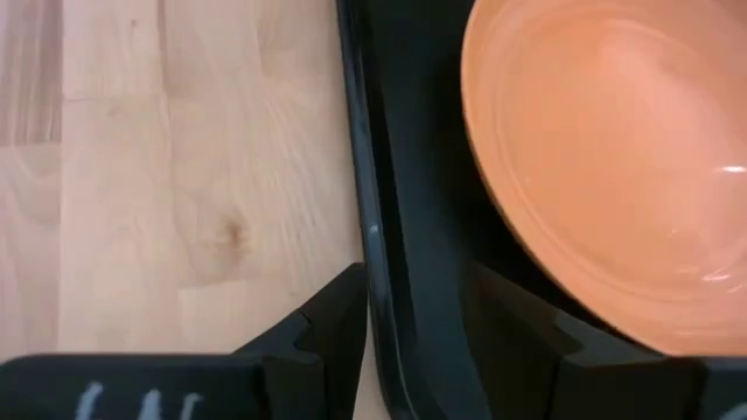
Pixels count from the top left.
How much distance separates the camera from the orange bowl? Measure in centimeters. 21.4
